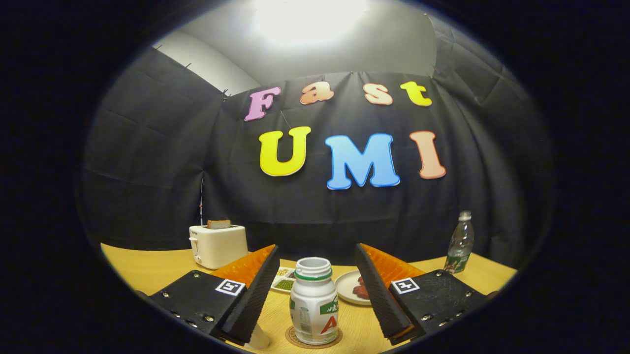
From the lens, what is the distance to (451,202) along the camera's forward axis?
1.786ft

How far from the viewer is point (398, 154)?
2.162 ft

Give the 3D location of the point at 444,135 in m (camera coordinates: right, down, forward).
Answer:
(0.646, -0.278, 0.601)

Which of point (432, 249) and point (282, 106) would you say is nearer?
point (432, 249)

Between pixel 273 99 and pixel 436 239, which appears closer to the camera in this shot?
pixel 436 239

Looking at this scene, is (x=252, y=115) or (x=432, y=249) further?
(x=252, y=115)

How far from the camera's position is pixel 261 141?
2.856ft

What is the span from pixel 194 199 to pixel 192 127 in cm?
60.5

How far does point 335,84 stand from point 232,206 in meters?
1.055

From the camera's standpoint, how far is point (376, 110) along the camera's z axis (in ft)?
2.388

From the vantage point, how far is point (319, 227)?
695 mm

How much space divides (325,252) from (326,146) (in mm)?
571

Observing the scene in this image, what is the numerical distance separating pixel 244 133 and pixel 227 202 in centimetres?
51.6

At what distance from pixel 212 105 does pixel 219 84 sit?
56.4 cm

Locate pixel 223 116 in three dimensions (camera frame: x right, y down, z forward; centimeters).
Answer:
(-78.1, -63.1, 104.3)

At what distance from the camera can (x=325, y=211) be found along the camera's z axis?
702 mm

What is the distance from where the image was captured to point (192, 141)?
852 mm

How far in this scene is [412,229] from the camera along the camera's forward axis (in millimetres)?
582

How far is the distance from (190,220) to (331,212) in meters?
0.926

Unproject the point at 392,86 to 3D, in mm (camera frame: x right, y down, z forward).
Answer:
(449, -673, 730)

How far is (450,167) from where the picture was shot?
57.1cm
